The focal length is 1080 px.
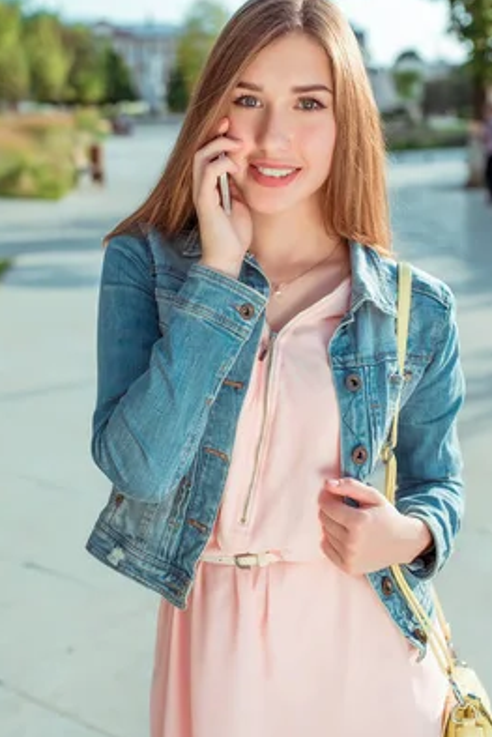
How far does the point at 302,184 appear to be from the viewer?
160 centimetres

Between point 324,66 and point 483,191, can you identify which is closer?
point 324,66

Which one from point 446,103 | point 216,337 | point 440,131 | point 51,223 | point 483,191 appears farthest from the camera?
point 446,103

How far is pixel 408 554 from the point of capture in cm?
157

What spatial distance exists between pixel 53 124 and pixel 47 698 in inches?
1009

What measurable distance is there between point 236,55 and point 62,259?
37.6ft

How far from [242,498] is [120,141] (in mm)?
50101

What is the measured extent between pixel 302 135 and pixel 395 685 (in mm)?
825

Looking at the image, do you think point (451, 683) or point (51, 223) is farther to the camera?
point (51, 223)

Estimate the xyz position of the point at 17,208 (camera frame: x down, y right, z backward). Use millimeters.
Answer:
(-2880, -4107, -19507)

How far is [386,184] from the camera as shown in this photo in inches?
69.1

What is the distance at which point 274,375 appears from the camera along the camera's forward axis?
5.12ft

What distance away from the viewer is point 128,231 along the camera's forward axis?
1647 millimetres

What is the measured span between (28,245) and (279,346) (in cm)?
1295

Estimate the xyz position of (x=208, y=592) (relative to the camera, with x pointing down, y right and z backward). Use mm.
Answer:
(325, -54, -1575)

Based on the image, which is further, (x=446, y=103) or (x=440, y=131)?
(x=446, y=103)

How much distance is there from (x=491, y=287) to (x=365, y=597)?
28.2 feet

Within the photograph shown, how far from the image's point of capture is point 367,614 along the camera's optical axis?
1595mm

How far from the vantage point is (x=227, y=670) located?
1.55m

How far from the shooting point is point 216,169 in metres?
1.51

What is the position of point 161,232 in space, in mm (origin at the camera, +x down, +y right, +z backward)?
(-207, -128, -1647)

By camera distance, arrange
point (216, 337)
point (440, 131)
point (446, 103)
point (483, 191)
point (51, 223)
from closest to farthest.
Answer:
point (216, 337) → point (51, 223) → point (483, 191) → point (440, 131) → point (446, 103)

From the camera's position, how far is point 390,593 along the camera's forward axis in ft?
5.25
